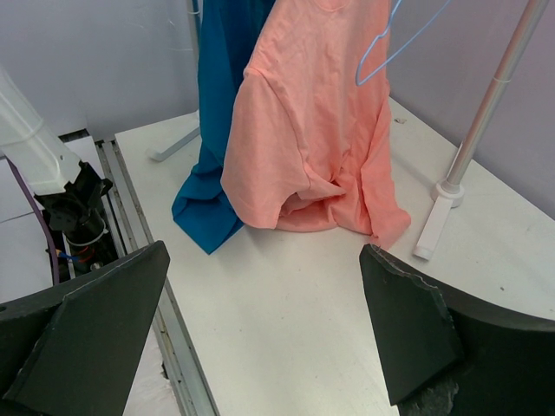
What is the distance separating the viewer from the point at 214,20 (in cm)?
38.3

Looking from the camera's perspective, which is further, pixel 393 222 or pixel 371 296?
pixel 393 222

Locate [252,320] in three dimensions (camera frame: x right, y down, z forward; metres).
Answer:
(-0.038, 0.163, 0.516)

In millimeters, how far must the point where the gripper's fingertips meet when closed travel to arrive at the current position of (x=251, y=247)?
457

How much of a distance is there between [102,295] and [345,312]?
1.564 ft

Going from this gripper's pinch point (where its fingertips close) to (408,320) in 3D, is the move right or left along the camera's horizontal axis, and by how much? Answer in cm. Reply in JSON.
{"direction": "right", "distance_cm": 4.5}

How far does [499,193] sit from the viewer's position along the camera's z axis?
70.0 cm

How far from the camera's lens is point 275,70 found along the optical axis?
383 millimetres

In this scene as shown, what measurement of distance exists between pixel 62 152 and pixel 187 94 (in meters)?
0.451

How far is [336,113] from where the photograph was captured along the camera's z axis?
1.636ft

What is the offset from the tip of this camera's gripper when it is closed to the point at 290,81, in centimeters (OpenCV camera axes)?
(2.2, -17.4, 25.6)

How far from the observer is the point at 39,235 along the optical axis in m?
0.611

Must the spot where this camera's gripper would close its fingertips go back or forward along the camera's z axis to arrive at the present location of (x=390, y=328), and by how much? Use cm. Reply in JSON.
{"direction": "back", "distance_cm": 3.5}

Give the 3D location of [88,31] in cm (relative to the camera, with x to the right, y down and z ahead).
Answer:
(-37.3, -35.9, 66.3)

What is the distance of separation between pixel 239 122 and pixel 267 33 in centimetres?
10.1

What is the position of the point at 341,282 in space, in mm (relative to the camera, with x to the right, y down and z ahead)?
(105, 116, 561)

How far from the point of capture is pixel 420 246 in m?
0.585

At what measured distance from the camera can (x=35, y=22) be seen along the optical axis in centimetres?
61.3

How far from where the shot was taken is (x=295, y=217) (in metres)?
0.629

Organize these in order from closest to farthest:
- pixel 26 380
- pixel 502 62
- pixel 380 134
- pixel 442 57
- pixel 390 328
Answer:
pixel 26 380, pixel 390 328, pixel 502 62, pixel 380 134, pixel 442 57

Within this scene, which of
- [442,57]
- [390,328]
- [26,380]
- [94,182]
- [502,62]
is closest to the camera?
[26,380]

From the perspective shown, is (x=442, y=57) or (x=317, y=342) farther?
(x=442, y=57)

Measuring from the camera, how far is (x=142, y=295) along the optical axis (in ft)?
0.412

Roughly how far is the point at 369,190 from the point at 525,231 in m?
0.312

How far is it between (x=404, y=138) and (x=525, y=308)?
0.442m

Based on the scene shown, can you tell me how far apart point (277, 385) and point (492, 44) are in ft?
2.404
